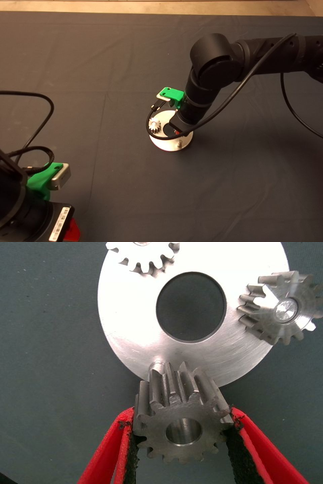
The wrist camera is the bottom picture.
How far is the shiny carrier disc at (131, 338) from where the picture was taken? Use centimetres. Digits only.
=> 15.0
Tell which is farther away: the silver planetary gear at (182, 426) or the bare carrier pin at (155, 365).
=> bare carrier pin
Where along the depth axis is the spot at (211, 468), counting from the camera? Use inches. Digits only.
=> 8.4
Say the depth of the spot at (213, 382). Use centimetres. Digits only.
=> 8.8
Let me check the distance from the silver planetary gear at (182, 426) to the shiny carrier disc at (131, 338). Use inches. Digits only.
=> 3.3
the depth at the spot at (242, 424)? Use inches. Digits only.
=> 3.0
